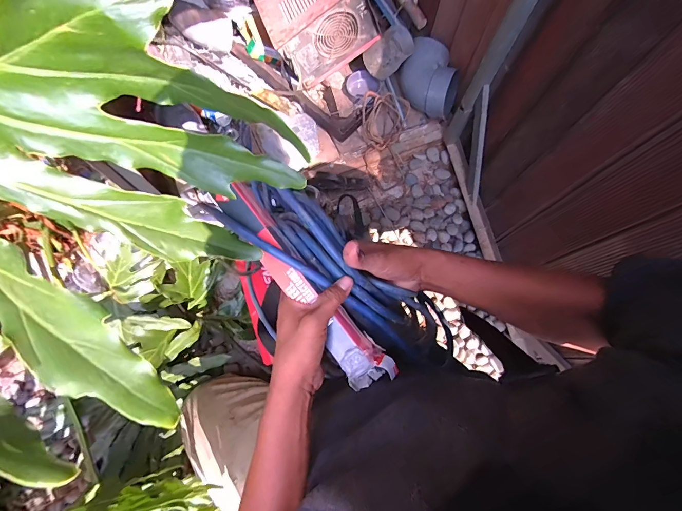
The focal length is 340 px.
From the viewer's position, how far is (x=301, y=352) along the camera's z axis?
0.357 m

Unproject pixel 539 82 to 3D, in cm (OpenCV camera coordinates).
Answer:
(34.8, -30.3, 60.1)

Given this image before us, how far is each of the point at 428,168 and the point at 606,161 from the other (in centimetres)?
47.9

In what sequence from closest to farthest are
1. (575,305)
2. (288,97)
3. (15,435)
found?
(15,435), (575,305), (288,97)

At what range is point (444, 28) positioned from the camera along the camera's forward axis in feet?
2.845

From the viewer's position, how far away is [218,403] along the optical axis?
64.0cm

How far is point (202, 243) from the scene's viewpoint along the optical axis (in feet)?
1.112

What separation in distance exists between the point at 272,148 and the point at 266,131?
42 millimetres

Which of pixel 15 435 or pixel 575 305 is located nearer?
pixel 15 435

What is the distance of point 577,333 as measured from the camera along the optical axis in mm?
374

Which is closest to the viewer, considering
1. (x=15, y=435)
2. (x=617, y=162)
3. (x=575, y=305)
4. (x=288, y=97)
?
(x=15, y=435)

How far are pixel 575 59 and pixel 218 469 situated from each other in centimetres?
83.6

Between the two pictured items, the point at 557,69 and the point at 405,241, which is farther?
the point at 405,241

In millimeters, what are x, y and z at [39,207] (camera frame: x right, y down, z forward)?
(-229, -37, 261)

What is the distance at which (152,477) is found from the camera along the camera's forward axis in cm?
61.0

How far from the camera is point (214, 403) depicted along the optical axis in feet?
2.100

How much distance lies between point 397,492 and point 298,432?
15.7 cm

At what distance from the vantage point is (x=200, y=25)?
88.9 cm

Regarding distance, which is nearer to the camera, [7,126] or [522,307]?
[7,126]

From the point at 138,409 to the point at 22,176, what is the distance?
191mm

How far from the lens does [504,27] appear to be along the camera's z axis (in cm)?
64.7

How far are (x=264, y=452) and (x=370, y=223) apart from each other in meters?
0.651

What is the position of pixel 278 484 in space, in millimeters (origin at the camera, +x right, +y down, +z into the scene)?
(-61, 223, 334)
